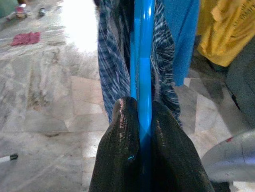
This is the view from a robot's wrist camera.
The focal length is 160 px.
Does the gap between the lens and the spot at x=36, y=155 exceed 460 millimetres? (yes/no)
yes

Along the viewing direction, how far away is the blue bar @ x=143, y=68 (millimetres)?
The depth is 86 millimetres.

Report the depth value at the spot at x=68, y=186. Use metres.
The depth is 0.745 metres.

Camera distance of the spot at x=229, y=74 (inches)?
Close to 41.0 inches.

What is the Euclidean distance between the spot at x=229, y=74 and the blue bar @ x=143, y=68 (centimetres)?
Looks like 115.4 centimetres.

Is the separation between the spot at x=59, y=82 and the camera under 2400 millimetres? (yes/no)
yes

